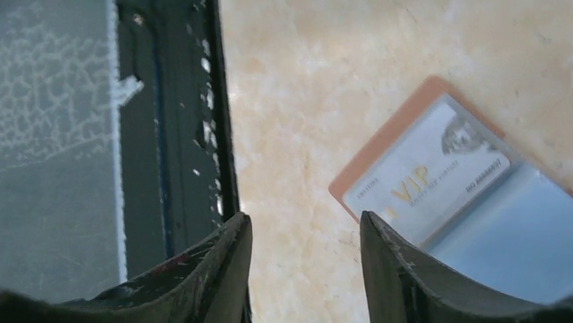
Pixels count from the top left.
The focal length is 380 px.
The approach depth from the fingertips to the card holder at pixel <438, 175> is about 6 cm.
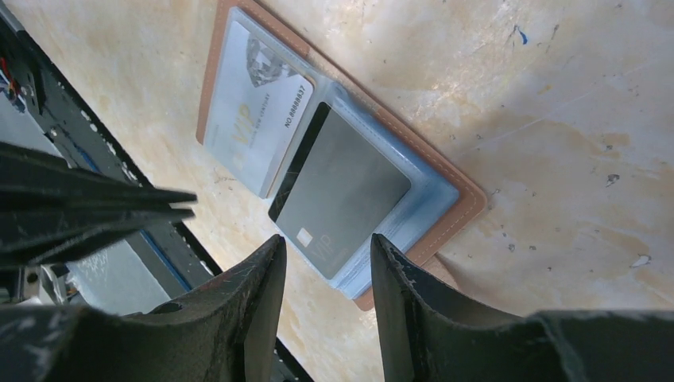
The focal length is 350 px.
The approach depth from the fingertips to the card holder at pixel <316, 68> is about 7 cm.
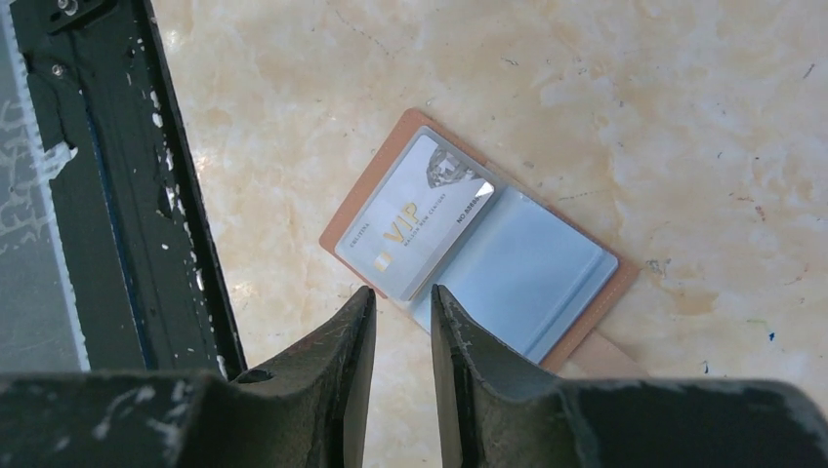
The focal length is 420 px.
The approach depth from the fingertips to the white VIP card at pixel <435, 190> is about 10 cm.
